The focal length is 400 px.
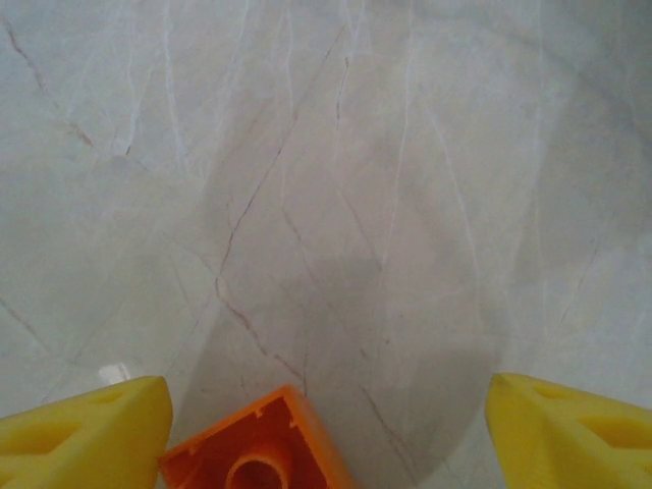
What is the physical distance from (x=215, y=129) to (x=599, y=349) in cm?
12.2

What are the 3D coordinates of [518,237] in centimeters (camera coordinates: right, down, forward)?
(5.5, -0.2, 11.0)

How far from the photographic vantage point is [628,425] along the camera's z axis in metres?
0.07

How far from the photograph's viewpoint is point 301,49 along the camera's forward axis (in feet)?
0.39

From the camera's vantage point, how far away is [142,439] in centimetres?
8.0

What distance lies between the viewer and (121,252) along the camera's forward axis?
0.11 m

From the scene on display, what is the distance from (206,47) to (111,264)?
70mm

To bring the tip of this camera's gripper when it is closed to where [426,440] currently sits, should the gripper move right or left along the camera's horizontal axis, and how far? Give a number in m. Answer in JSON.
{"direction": "right", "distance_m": 0.026}

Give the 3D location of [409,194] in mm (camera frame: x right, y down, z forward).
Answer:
(25, -15, 113)

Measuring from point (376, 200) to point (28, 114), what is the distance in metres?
0.11

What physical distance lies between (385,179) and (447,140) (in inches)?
0.84

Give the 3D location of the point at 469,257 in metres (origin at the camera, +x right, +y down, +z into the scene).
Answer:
(0.041, 0.003, 0.110)

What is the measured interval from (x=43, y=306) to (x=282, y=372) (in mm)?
70

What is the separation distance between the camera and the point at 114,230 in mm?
113

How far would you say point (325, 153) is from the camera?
11.4 centimetres

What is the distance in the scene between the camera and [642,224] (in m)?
0.11

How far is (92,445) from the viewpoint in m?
0.06

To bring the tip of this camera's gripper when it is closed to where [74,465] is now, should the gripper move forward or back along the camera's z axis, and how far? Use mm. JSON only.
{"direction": "back", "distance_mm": 33}

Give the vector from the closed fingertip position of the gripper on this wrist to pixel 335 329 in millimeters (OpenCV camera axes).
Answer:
(2, -12, 16)

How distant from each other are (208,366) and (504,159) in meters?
0.10

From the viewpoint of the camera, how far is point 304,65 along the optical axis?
118 mm

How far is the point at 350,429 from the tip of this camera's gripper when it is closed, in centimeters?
1.9
